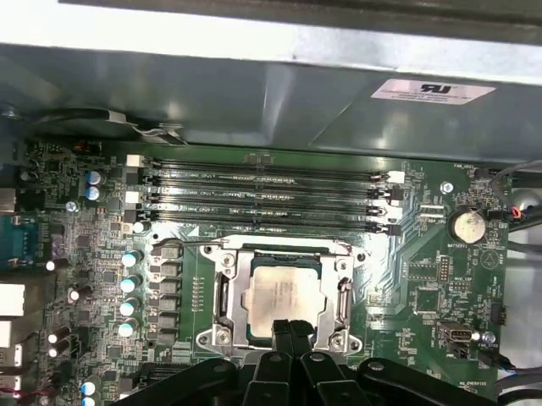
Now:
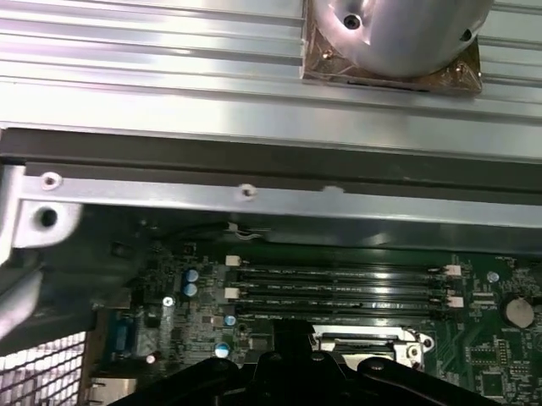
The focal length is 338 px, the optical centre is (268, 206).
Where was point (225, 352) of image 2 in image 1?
[134, 260]
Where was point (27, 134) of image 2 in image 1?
out of view
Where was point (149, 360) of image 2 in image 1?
[48, 265]
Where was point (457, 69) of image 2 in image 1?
out of view
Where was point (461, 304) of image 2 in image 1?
[402, 216]
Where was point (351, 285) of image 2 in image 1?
[278, 192]
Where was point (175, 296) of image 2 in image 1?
[80, 201]
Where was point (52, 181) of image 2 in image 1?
out of view
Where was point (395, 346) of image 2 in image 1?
[322, 258]
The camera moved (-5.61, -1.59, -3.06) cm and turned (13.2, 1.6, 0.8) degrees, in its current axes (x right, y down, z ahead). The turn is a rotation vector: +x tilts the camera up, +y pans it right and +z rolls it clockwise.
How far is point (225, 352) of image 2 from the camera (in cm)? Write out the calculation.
Match in image 1: (134, 260)
Lens distortion: small
Corrected for the turn = (134, 260) rotated by (-13.2, -1.6, -0.8) degrees = (115, 348)
Parallax in x = 115 - 225 = -110 px
Pixels from centre = 115 - 268 = -153 px
Depth = (focal length · move right - pixels from centre · move ahead) / parallax = (338 · (-5.61) - (-153) · (-3.06)) / (-110) = (-1896.18 - 468.18) / (-110) = -2364.36 / (-110) = 21.5 cm
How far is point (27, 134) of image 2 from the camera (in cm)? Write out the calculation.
Match in image 1: out of view, so can't triangulate
Depth by eye ≈ 8.7 cm
